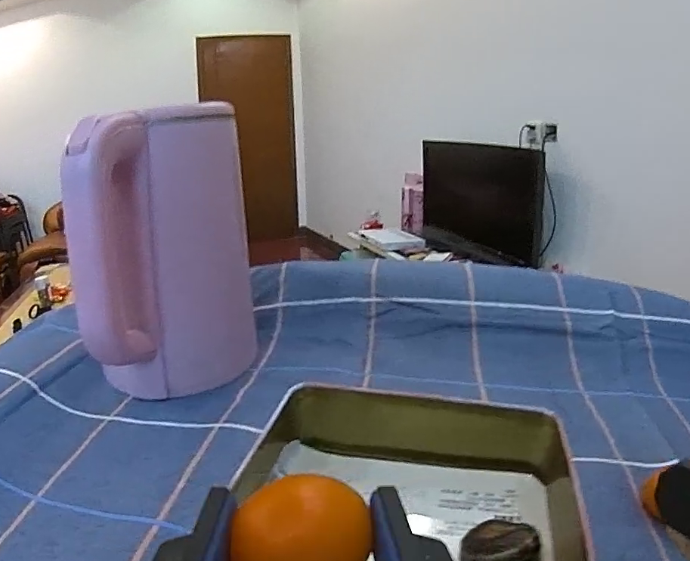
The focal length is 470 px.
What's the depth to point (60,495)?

0.21 metres

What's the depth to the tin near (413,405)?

0.24 metres

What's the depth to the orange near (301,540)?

0.09 metres

